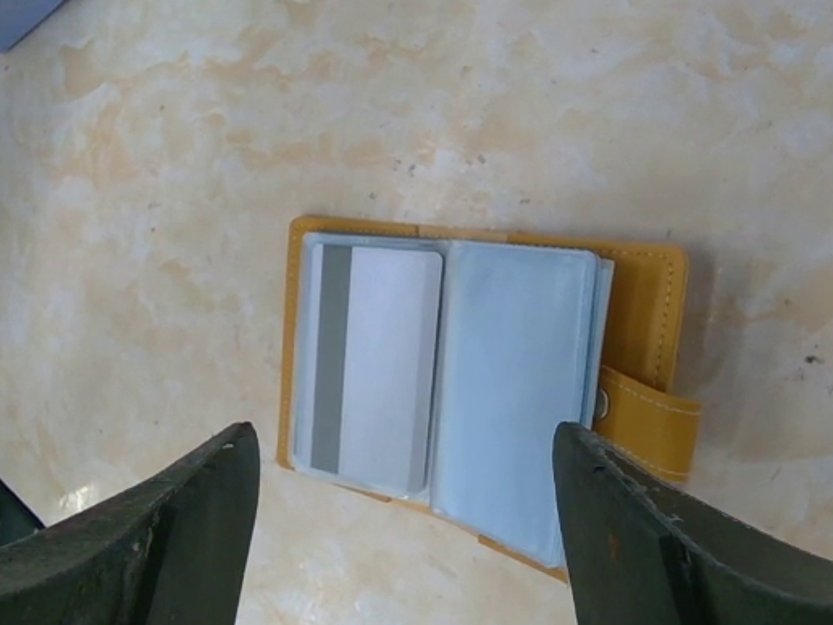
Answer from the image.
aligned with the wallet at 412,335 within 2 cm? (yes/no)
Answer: no
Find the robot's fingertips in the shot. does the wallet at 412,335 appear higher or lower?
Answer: higher
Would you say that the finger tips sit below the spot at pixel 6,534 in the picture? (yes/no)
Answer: no
